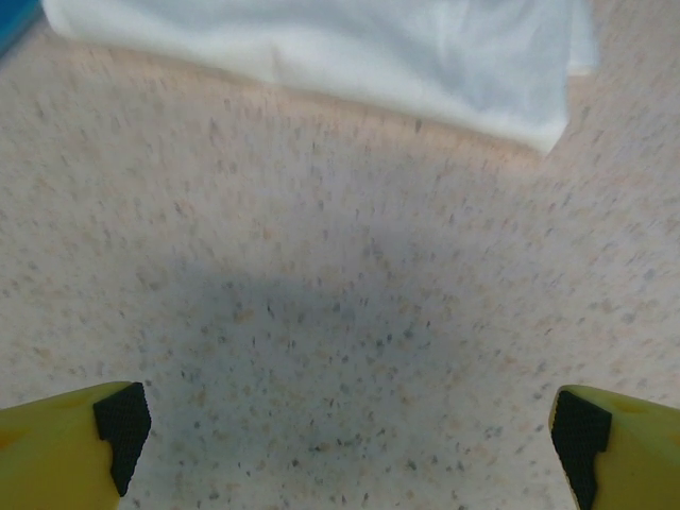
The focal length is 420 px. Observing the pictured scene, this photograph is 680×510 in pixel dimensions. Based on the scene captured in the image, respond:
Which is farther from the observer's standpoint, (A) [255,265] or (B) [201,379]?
(A) [255,265]

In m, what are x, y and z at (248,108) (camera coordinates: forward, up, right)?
(0.212, 0.075, -0.047)

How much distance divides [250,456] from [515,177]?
16.8 centimetres

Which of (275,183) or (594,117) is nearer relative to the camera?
(275,183)

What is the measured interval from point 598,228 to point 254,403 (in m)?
0.17

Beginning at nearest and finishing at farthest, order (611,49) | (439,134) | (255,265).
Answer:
(255,265), (439,134), (611,49)

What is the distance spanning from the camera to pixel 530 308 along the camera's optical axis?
170 mm

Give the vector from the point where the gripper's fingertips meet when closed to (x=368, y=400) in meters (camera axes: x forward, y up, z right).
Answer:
(0.058, -0.019, 0.009)

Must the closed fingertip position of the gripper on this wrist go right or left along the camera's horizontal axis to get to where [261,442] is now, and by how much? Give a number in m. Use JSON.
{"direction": "left", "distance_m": 0.028}

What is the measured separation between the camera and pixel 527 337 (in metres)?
0.16

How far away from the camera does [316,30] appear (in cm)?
20.3

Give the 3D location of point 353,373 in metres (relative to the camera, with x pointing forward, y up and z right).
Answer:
(0.155, -0.045, 0.005)

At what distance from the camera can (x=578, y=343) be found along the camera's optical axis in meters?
0.16

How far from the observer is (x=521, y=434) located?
0.15 meters

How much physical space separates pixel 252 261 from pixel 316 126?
8.0cm

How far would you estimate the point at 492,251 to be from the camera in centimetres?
18.1

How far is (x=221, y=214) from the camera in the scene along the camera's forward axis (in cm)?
18.3

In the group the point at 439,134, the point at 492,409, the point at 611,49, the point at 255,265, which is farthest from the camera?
the point at 611,49

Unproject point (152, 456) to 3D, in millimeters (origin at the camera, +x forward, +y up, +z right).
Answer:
(139, -69, -64)

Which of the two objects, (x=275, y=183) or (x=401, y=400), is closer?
(x=401, y=400)

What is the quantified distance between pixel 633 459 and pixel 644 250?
152 millimetres

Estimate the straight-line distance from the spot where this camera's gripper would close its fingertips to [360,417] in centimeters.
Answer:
6.1

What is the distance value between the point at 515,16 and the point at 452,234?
13.8cm

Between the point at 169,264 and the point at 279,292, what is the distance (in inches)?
1.89

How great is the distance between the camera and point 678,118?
223mm

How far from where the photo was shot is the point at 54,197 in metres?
0.18

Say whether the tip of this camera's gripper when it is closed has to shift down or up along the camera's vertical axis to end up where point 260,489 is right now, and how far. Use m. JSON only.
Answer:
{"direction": "down", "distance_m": 0.044}
